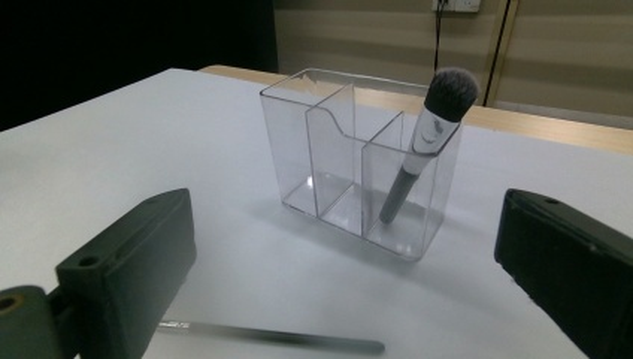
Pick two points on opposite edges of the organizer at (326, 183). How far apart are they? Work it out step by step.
Physical size ~ 11.3 cm
Opposite edges: (336, 227), (368, 77)
Size in pixels = sqrt((368 - 336)**2 + (227 - 77)**2) = 153 px
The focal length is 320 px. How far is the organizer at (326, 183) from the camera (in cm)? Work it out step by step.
Depth = focal length * physical size / size in pixels = 320 * 11.3 / 153 = 23.6 cm
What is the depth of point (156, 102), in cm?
50.3
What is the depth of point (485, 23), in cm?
120.7
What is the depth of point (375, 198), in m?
0.210
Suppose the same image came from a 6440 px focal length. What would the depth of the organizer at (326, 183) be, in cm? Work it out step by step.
Depth = focal length * physical size / size in pixels = 6440 * 11.3 / 153 = 475.6 cm
